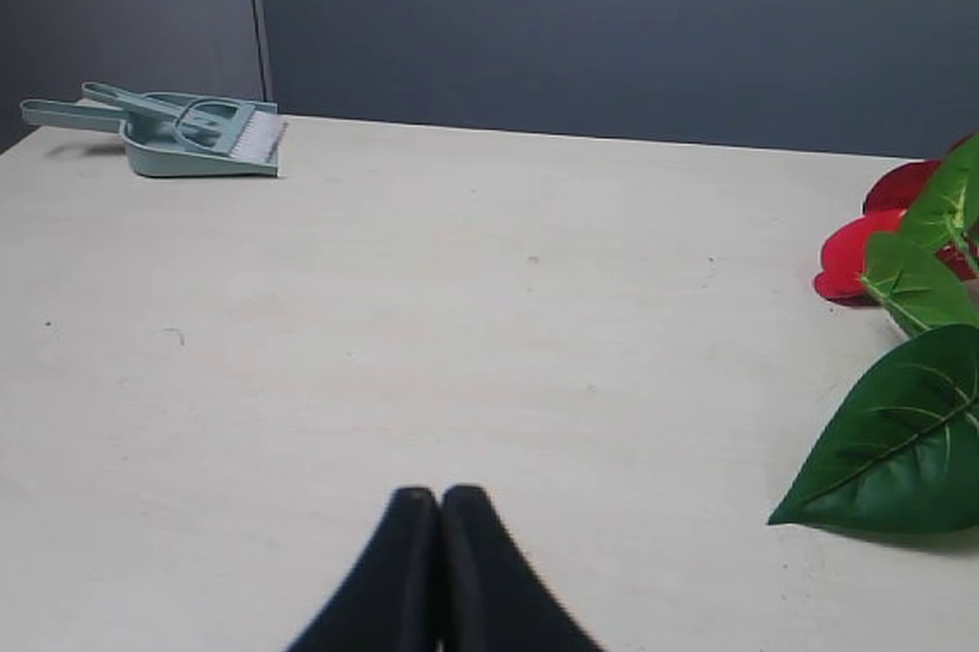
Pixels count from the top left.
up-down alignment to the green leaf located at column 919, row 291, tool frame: 0.054 meters down.
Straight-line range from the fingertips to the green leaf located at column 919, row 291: 0.367 meters.
